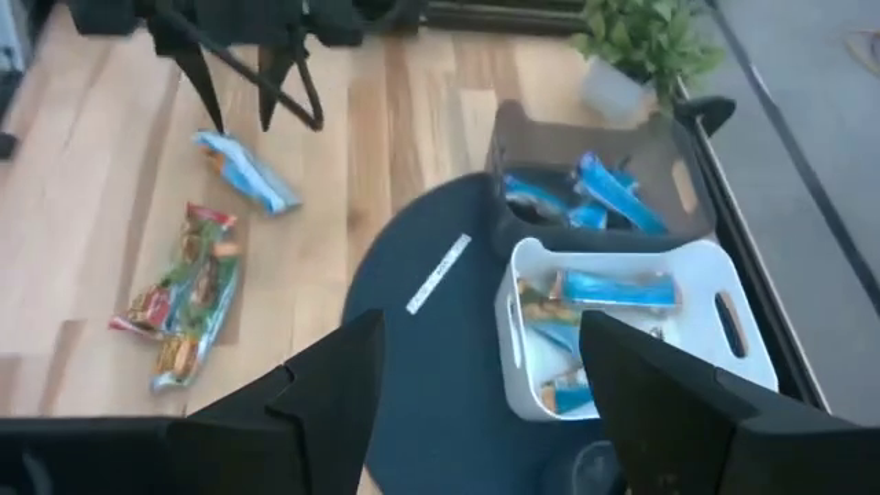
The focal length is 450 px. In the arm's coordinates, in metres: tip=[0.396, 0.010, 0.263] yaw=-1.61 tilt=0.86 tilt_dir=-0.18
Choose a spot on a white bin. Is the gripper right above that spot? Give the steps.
White bin: at (715, 268)
Going straight down, the gripper lands at: (397, 436)
Offset right in the picture ≈ 0.261 m
Offset up in the picture ≈ 0.131 m
Picture right, in the arm's axes = (cos(yaw), sin(yaw)) = (cos(-1.61), sin(-1.61)) = (-0.039, -0.999)
Picture up, in the arm's axes = (-sin(yaw), cos(yaw)) = (0.999, -0.039)
Move = offset right × picture right + offset up × picture up = 0.261 × (-0.039, -0.999) + 0.131 × (0.999, -0.039) = (0.121, -0.266) m
Target = tip + move = (0.396, 0.010) + (0.121, -0.266) = (0.517, -0.256) m
Length of the move = √(0.121² + (-0.266)²) = 0.292 m
Lined up (within 0.02 m)? 0.292 ≥ 0.02, so no
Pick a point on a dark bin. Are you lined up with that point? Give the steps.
Dark bin: at (531, 139)
Going straight down, the gripper lands at: (397, 436)
Offset right in the picture ≈ 0.121 m
Offset up in the picture ≈ 0.285 m
Picture right, in the arm's axes = (cos(yaw), sin(yaw)) = (cos(-1.61), sin(-1.61)) = (-0.039, -0.999)
Picture up, in the arm's axes = (-sin(yaw), cos(yaw)) = (0.999, -0.039)
Move = offset right × picture right + offset up × picture up = 0.121 × (-0.039, -0.999) + 0.285 × (0.999, -0.039) = (0.280, -0.132) m
Target = tip + move = (0.396, 0.010) + (0.280, -0.132) = (0.676, -0.122) m
Length of the move = √(0.280² + (-0.132)²) = 0.310 m
Lined up (within 0.02 m)? 0.310 ≥ 0.02, so no
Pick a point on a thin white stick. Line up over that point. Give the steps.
Thin white stick: at (437, 272)
Going straight down, the gripper lands at: (397, 436)
Offset right in the picture ≈ 0.029 m
Offset up in the picture ≈ 0.142 m
Picture right, in the arm's axes = (cos(yaw), sin(yaw)) = (cos(-1.61), sin(-1.61)) = (-0.039, -0.999)
Picture up, in the arm's axes = (-sin(yaw), cos(yaw)) = (0.999, -0.039)
Move = offset right × picture right + offset up × picture up = 0.029 × (-0.039, -0.999) + 0.142 × (0.999, -0.039) = (0.141, -0.035) m
Target = tip + move = (0.396, 0.010) + (0.141, -0.035) = (0.537, -0.025) m
Length of the move = √(0.141² + (-0.035)²) = 0.145 m
Already lined up (within 0.02 m)? 0.145 ≥ 0.02, so no
